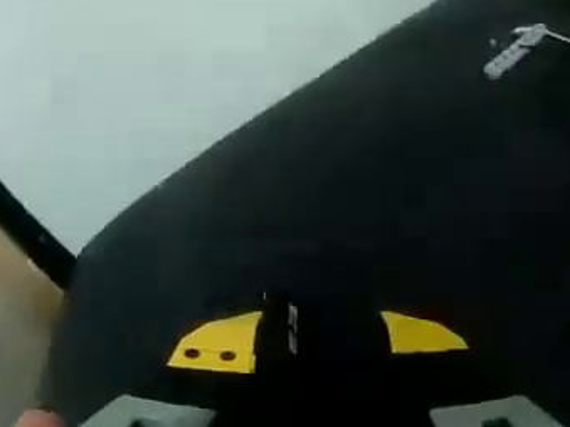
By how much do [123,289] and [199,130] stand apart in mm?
309

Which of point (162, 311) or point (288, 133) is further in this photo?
point (288, 133)

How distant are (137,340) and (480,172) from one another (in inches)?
14.49

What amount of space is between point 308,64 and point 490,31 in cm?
32.0

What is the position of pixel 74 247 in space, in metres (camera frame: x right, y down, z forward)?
(-0.448, 0.090, 0.664)

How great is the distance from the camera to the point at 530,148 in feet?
0.762

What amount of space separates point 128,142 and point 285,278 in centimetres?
43.8

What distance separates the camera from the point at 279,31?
548 mm

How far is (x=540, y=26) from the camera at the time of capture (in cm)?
31.1

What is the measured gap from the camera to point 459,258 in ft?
0.706

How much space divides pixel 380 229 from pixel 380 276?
45mm

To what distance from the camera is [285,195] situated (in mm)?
388

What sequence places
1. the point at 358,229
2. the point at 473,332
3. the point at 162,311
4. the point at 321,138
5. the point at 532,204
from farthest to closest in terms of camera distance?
the point at 321,138, the point at 162,311, the point at 358,229, the point at 532,204, the point at 473,332

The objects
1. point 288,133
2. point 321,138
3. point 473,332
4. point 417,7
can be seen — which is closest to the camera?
point 473,332

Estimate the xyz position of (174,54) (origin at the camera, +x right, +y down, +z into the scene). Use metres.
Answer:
(-0.191, -0.254, 0.529)

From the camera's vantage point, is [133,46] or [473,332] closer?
[473,332]

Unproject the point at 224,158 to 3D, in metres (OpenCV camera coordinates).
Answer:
(-0.097, -0.084, 0.555)

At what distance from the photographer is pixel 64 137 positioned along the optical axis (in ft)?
1.799

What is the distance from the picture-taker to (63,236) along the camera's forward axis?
0.644m

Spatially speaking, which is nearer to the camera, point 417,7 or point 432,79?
point 432,79

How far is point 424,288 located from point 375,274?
0.041 m

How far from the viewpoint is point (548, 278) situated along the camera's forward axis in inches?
6.50

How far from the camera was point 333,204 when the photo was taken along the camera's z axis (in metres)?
0.331
